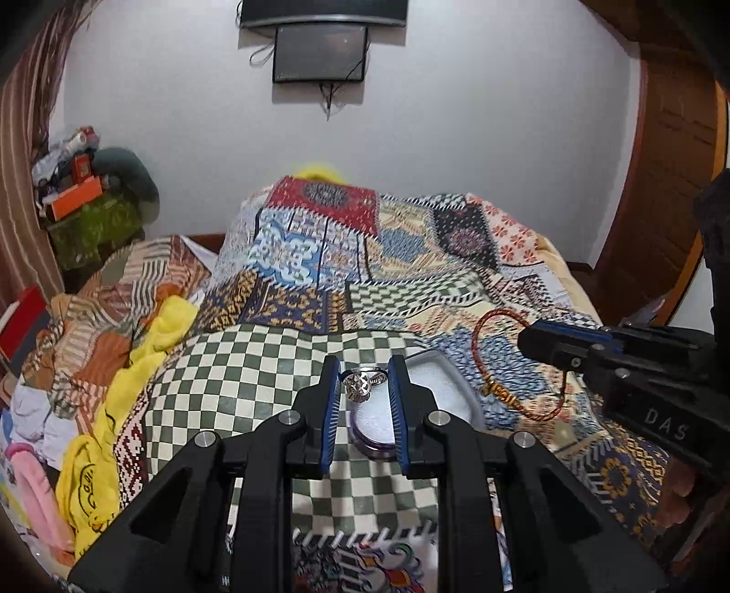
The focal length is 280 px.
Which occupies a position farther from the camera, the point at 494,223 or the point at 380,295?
the point at 494,223

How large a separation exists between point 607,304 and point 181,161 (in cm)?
275.7

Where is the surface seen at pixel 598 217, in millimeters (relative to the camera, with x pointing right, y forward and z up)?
(1732, 1496, 569)

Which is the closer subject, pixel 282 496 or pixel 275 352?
pixel 282 496

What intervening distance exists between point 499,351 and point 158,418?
339 millimetres

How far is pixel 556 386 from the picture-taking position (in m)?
0.210

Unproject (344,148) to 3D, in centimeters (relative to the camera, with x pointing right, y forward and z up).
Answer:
(-10.2, 118.9, 68.4)

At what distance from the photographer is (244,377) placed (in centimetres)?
20.8

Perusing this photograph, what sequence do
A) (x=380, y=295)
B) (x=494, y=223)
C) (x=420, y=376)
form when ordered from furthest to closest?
(x=494, y=223)
(x=380, y=295)
(x=420, y=376)

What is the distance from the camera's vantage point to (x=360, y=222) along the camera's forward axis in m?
0.590

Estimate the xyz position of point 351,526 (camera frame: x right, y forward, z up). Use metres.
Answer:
(-0.010, 0.142, -0.158)

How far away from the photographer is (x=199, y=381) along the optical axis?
0.650 ft

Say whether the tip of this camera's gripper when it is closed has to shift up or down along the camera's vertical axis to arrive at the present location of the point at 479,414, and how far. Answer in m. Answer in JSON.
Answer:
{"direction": "down", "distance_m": 0.057}

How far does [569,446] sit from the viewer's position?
6.29 inches

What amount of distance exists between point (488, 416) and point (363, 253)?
373mm

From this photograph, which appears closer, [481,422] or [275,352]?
[481,422]

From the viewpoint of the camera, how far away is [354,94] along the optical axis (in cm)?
103.1

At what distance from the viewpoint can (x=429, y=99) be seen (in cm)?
106.1

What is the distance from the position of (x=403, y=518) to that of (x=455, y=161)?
145.7 centimetres

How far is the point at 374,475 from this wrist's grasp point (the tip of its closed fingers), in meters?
0.109

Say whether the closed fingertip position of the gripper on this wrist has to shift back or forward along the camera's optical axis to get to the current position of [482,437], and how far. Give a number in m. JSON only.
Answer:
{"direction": "back", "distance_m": 0.059}

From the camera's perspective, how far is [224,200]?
4.133 feet

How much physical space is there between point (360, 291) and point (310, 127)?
3.481ft

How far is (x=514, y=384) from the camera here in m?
0.234

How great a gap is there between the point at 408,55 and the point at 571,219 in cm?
147.2

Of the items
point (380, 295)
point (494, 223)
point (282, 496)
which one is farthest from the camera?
point (494, 223)

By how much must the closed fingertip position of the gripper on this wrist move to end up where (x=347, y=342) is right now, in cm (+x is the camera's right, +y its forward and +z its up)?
(-1.7, 13.5, -1.2)
